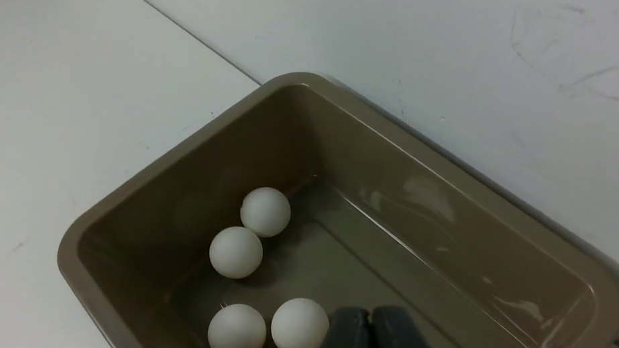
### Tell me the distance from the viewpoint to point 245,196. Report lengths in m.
0.497 m.

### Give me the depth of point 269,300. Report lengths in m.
0.468 m.

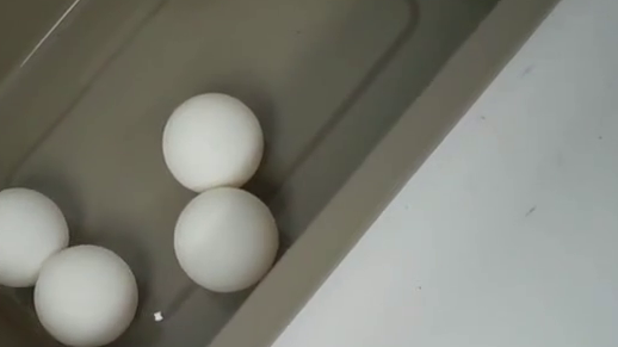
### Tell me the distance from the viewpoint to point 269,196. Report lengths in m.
0.447 m.

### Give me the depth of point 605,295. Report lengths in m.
0.415 m.

